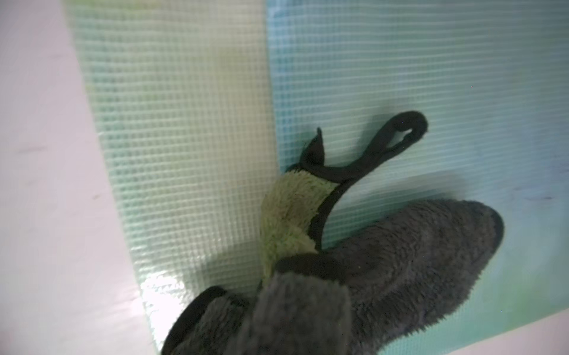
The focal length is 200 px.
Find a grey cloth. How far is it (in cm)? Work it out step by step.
Pixel: (443, 233)
Opposite edges: (387, 216), (442, 317)
Span in the image = √((442 - 387)² + (317 - 216)²) = 115 px
Actual span ≈ 6.0 cm
Depth = focal length × actual span / span in the image = 200 × 6.0 / 115 = 10.4 cm
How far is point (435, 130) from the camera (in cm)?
11.4
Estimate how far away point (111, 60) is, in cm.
7.9
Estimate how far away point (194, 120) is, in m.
0.090
